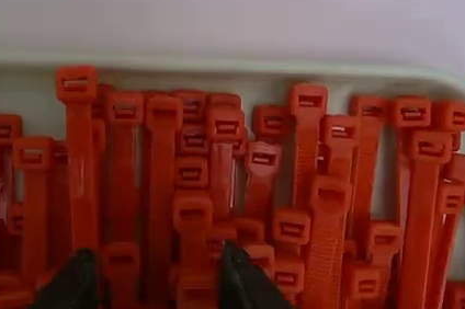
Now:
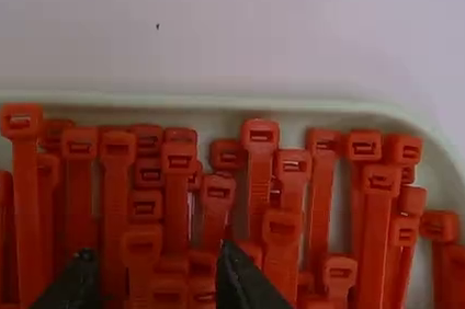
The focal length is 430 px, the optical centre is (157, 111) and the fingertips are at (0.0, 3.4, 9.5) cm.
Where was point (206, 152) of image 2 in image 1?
[250, 118]
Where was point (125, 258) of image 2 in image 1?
[177, 223]
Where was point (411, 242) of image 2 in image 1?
[458, 209]
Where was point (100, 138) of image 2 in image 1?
[146, 103]
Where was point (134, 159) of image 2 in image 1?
[181, 124]
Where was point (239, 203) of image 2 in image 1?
[284, 170]
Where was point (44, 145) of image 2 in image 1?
[90, 109]
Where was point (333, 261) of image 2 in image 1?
[378, 228]
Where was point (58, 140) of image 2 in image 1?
[102, 105]
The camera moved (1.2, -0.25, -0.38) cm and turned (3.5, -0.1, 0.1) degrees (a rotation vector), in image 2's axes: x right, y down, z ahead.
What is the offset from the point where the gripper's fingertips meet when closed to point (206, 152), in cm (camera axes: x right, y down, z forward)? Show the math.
Match in image 1: (250, 118)
Lens distortion: small
Corrected for the turn = (250, 118) rotated by (-3.5, 0.1, -0.1) degrees = (251, 144)
Parallax in x = 251 − 206 = 45 px
Pixels from centre = 251 − 157 = 94 px
Depth = (focal length × move right − pixels from centre × move ahead) / parallax = (430 × 1.2 − 94 × (-0.38)) / 45 = (516 − (-35.72)) / 45 = 551.72 / 45 = 12.3 cm
Right of the camera = (x − centre x) × depth / focal length = (206 − 157) × 12.3 / 430 = 1.4 cm
Down from the camera = (y − centre y) × depth / focal length = (152 − 111) × 12.3 / 430 = 1.2 cm
Offset = (right, down, depth) − fingertips = (1.4, 1.2, 12.3) − (0.0, 3.4, 9.5) = (1.4, -2.2, 2.8) cm
Is that point where the fingertips would close? no
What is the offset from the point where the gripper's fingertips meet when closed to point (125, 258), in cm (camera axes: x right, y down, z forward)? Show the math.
Match in image 1: (177, 223)
Lens distortion: small
Corrected for the turn = (177, 223) rotated by (-3.5, 0.1, -0.1) degrees = (178, 252)
Parallax in x = 178 − 125 = 53 px
Pixels from centre = 178 − 157 = 21 px
Depth = (focal length × move right − pixels from centre × move ahead) / parallax = (430 × 1.2 − 21 × (-0.38)) / 53 = (516 − (-7.98)) / 53 = 523.98 / 53 = 9.9 cm
Right of the camera = (x − centre x) × depth / focal length = (125 − 157) × 9.9 / 430 = -0.7 cm
Down from the camera = (y − centre y) × depth / focal length = (258 − 111) × 9.9 / 430 = 3.4 cm
Offset = (right, down, depth) − fingertips = (-0.7, 3.4, 9.9) − (0.0, 3.4, 9.5) = (-0.7, 0.0, 0.4) cm
Is that point where the fingertips would close? yes
